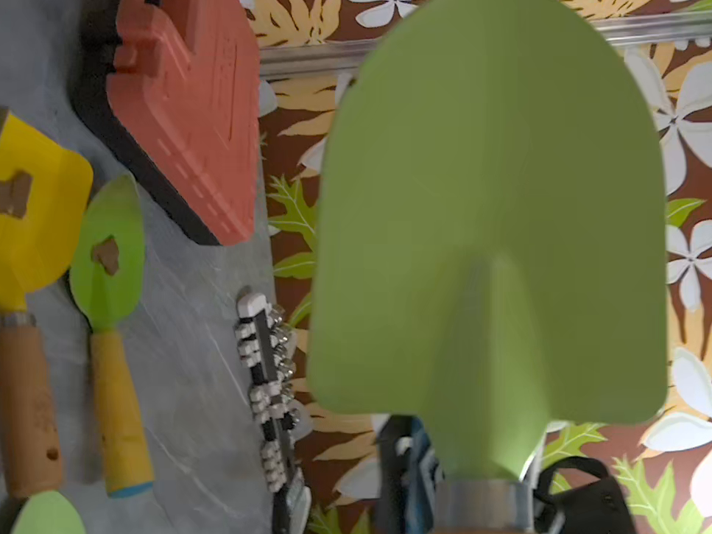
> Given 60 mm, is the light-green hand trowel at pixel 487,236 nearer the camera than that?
Nope
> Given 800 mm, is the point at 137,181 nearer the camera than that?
Yep
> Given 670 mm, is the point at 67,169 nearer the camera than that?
Yep
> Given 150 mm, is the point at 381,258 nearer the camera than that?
Yep
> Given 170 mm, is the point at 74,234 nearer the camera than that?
Nope
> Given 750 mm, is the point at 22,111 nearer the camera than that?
Yep
